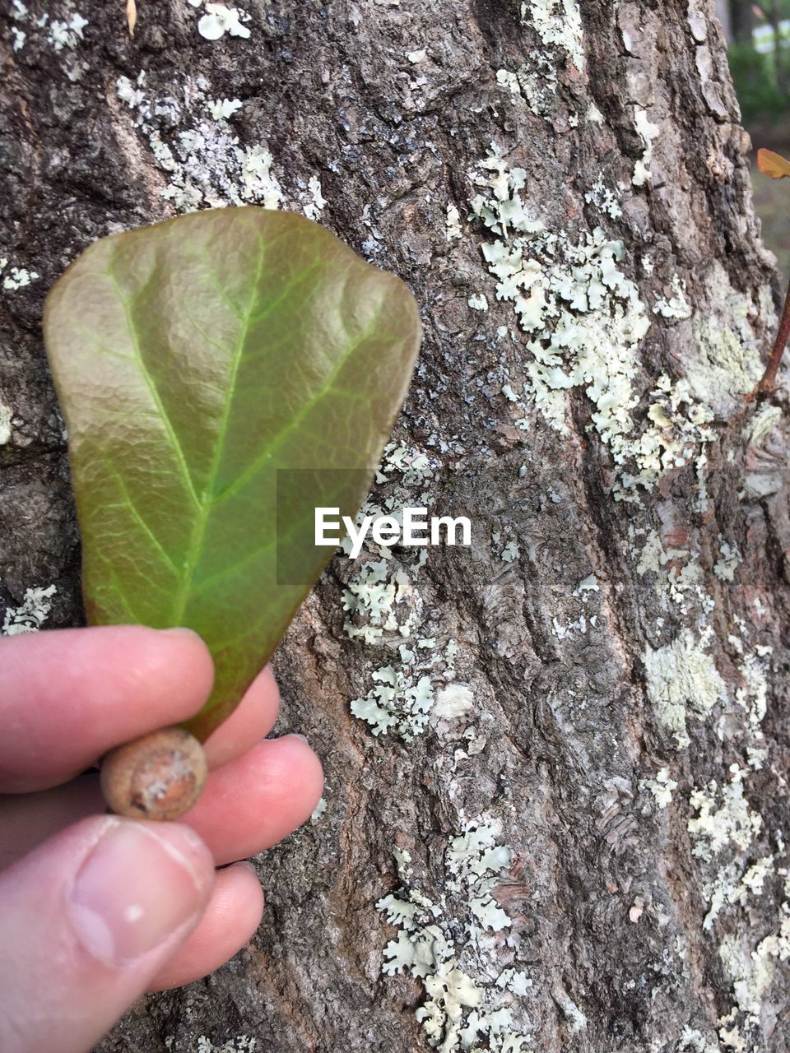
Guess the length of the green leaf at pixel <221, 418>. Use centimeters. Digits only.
6.3

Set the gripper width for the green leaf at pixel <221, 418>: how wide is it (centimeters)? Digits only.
3.9

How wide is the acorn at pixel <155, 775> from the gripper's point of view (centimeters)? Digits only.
1.2

